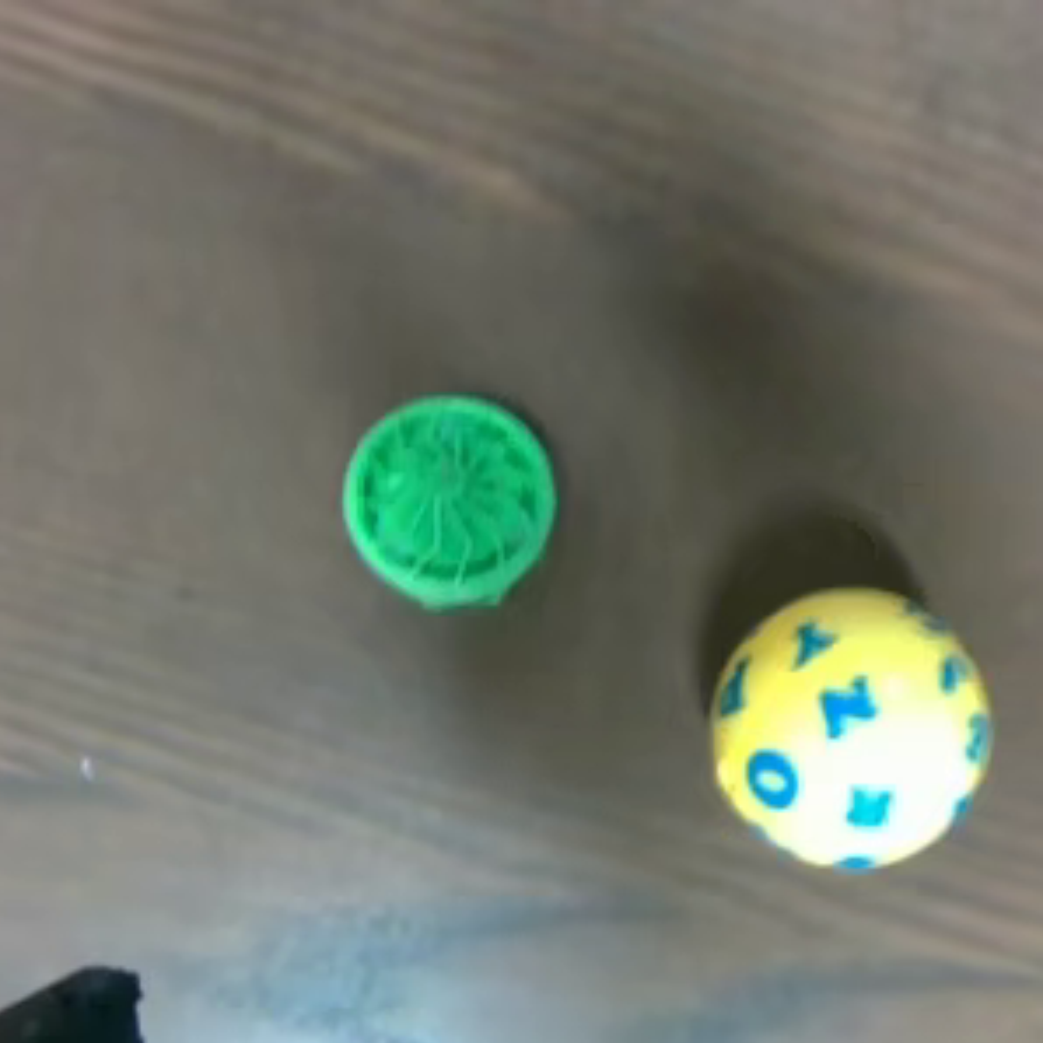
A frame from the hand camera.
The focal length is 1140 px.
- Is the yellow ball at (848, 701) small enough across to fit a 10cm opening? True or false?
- True
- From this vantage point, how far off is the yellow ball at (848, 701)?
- Close to 24.7cm.
